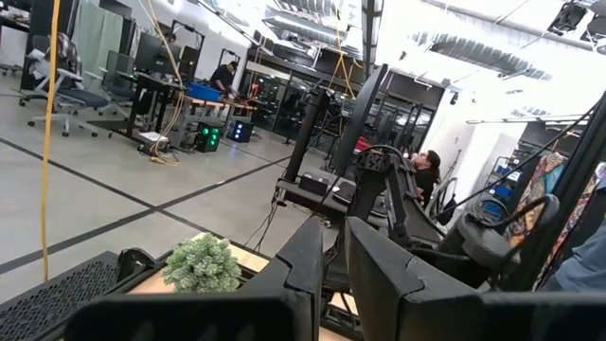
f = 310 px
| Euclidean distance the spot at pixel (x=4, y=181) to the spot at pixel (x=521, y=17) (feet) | 16.6 |
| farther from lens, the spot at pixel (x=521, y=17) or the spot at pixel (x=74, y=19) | spot at pixel (x=74, y=19) |
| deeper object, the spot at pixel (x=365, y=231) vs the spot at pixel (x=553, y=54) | spot at pixel (x=553, y=54) |
